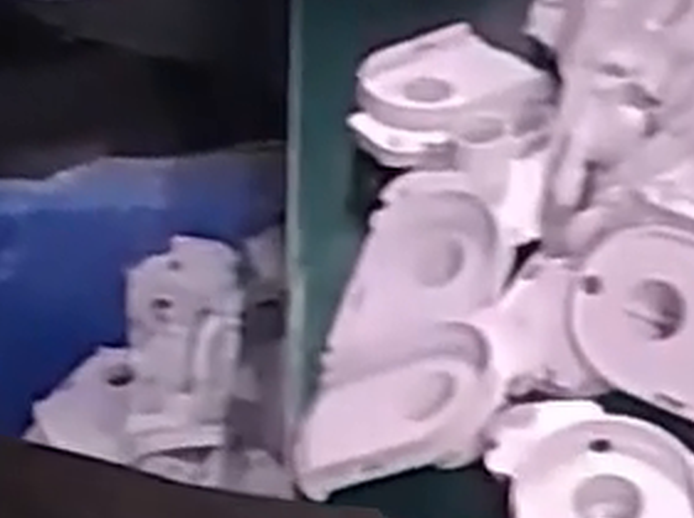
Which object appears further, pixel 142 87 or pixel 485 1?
pixel 142 87

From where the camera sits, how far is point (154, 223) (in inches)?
35.50

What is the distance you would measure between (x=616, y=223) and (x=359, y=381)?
0.11 meters

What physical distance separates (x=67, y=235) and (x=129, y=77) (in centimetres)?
43.6

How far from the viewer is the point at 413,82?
0.69 m

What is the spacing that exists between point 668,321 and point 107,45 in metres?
0.85

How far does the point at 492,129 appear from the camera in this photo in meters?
0.65

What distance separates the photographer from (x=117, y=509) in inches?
9.98

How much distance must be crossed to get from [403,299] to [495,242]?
43 millimetres

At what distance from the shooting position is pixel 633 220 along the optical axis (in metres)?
0.54

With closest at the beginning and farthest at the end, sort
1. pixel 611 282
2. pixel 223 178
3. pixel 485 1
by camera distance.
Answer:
pixel 611 282 → pixel 485 1 → pixel 223 178

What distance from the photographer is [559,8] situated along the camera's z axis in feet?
2.49

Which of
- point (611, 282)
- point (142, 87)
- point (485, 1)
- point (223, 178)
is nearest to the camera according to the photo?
point (611, 282)

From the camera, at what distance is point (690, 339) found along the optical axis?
0.55 metres

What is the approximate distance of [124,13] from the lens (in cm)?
137.1

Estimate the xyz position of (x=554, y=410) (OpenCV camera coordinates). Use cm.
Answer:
(7.4, 5.4, 51.9)

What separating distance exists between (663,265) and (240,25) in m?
0.83

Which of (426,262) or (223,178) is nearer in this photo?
(426,262)

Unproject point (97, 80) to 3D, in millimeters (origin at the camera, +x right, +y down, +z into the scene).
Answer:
(-223, -160, 1332)

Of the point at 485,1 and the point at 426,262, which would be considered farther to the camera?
the point at 485,1

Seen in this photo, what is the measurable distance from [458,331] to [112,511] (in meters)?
0.30

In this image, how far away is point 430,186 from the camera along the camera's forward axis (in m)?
0.61

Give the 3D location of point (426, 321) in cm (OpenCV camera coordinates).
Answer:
(3.0, 2.4, 55.8)
